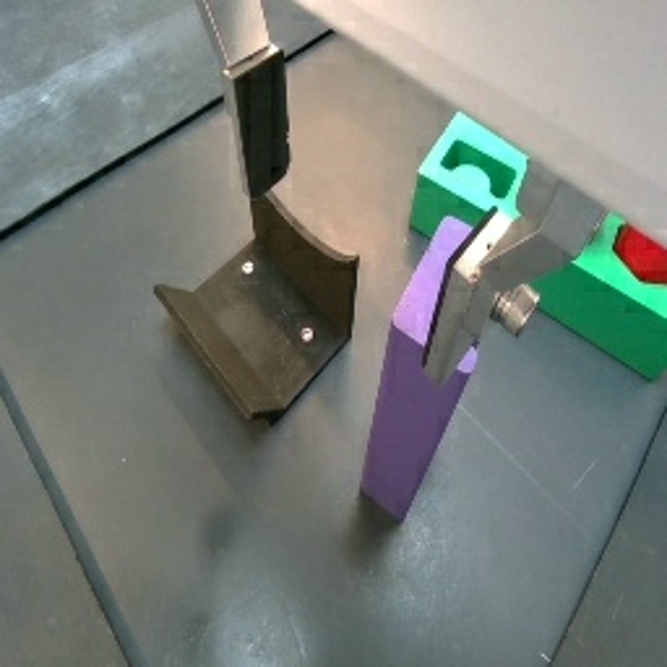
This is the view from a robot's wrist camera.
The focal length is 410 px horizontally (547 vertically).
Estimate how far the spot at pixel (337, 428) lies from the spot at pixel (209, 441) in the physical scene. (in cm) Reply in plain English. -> Straight-line distance, the spot at pixel (209, 441) to the spot at pixel (337, 428): 9.6 centimeters.
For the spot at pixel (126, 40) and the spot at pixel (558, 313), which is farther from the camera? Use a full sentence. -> In terms of distance to the camera, between the spot at pixel (126, 40) and the spot at pixel (558, 313) the larger belongs to the spot at pixel (126, 40).
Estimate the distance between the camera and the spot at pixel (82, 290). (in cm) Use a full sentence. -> The camera sees the spot at pixel (82, 290) at a depth of 36.3 centimeters.
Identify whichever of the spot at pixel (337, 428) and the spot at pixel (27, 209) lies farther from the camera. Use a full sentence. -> Of the spot at pixel (337, 428) and the spot at pixel (27, 209), the one farther from the camera is the spot at pixel (27, 209).
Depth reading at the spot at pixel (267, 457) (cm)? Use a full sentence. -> Measured from the camera, the spot at pixel (267, 457) is 29.9 centimeters away.
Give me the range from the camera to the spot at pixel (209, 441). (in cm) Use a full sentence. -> The camera is separated from the spot at pixel (209, 441) by 30.4 centimeters.
